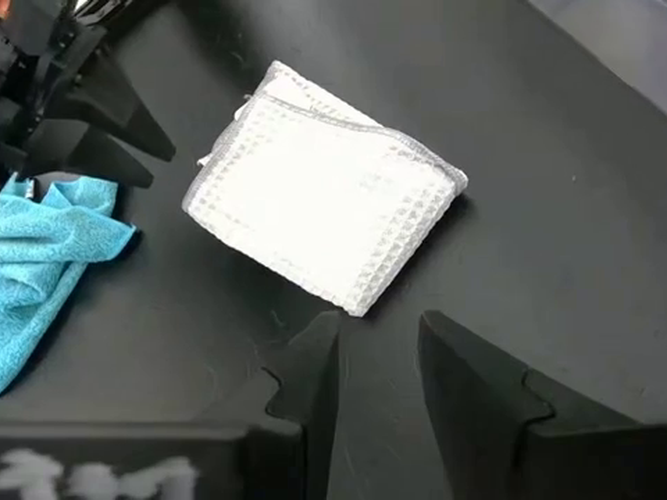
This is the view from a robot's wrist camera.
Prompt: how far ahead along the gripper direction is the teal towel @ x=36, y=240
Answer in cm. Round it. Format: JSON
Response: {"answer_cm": 26}

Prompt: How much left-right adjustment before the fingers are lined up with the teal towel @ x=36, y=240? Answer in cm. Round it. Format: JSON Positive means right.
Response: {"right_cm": -26}

